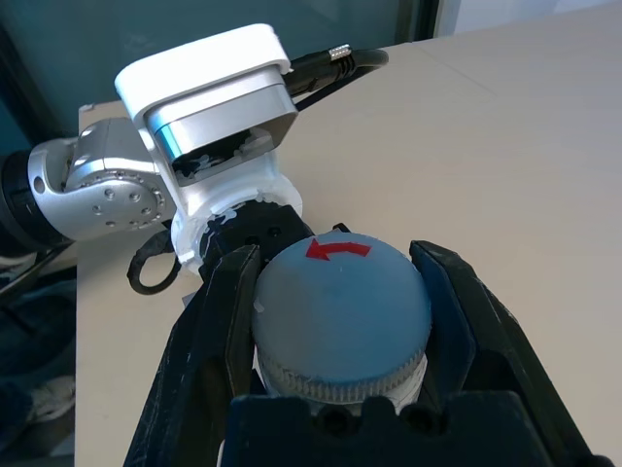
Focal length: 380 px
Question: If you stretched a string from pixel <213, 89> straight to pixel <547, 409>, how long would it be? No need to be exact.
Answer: Approximately 119 mm.

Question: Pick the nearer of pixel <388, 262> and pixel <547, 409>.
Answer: That's pixel <547, 409>.

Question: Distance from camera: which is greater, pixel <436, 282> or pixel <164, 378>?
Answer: Pixel <436, 282> lies farther out.

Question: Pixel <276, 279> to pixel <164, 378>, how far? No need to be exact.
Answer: Straight line: 45 mm.

